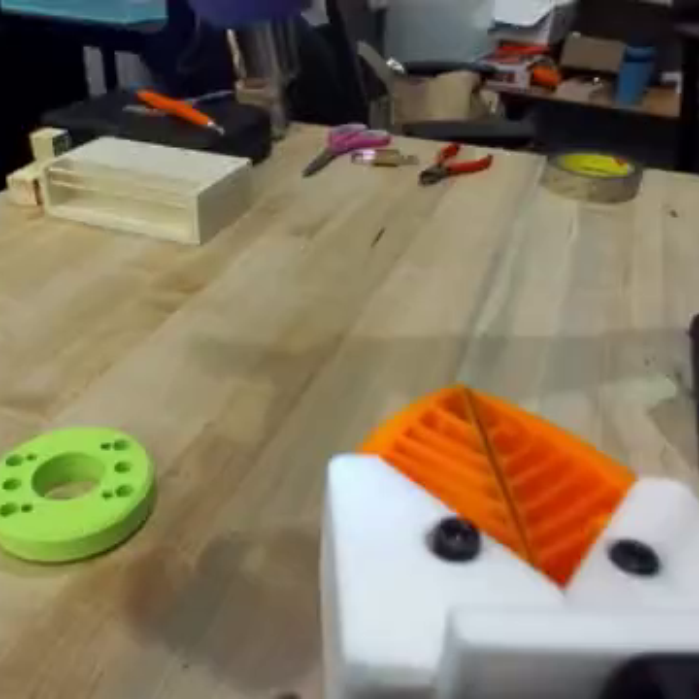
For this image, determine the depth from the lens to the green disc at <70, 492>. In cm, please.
39.1 cm
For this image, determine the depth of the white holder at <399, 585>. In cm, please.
10.4 cm
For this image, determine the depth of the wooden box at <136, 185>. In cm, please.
68.4 cm
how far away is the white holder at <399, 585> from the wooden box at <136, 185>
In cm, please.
63.6 cm
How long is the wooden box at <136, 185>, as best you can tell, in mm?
210 mm
